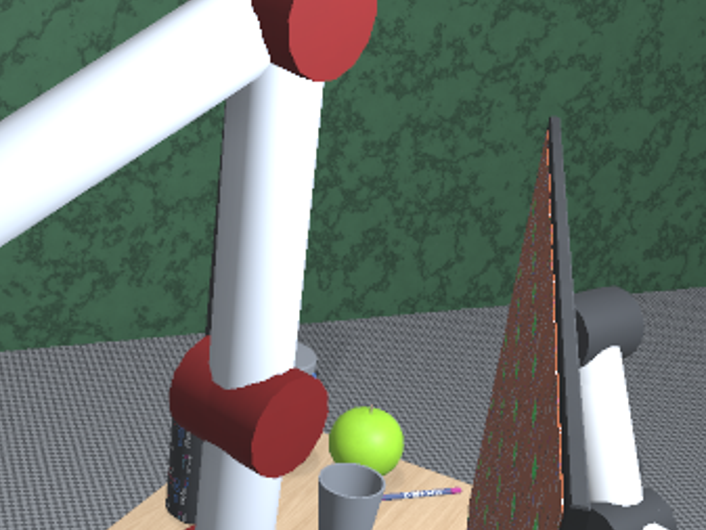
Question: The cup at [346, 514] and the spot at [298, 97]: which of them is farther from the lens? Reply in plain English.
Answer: The farther one is the cup at [346, 514].

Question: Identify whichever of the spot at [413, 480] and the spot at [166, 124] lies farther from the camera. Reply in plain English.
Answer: The spot at [413, 480] is deeper.

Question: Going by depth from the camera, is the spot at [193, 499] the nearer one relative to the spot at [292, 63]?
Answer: No

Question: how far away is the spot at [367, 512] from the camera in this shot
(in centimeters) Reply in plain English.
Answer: 119.8 cm.

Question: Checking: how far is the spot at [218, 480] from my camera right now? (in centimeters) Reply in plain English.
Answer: Depth: 108.3 cm.

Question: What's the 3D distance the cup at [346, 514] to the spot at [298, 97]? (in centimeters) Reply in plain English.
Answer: ~44.1 cm

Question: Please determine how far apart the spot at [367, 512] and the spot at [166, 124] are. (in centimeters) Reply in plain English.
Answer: approx 47.6 cm

